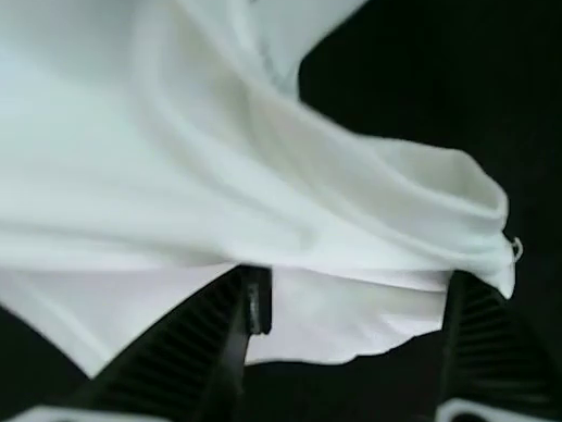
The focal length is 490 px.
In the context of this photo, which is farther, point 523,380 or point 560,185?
point 560,185

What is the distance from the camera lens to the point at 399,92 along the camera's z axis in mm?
121

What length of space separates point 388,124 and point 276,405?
116 mm

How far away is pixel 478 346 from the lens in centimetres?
10.1

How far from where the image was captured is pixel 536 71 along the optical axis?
0.115 m

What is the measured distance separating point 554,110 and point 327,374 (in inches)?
4.45

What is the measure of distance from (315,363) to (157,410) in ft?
0.297

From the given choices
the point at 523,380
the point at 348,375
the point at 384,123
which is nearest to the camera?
the point at 523,380

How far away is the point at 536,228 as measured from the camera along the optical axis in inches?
5.38

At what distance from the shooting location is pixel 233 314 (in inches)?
4.70

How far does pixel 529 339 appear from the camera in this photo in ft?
0.336

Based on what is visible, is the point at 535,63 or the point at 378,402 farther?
the point at 378,402

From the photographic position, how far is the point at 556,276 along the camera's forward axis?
14.4cm

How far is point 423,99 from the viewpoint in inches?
4.79

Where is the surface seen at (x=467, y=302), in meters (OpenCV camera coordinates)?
(0.045, 0.022, 0.117)

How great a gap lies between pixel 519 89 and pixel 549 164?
0.023m

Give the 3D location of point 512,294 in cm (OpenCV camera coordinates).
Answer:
(7.1, 2.6, 14.8)

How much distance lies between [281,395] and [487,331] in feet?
0.323

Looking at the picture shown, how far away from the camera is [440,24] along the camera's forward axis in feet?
0.369

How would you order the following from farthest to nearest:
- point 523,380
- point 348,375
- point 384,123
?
1. point 348,375
2. point 384,123
3. point 523,380

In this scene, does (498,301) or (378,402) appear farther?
(378,402)

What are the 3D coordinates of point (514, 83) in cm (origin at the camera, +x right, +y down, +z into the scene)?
(5.7, -3.1, 11.7)
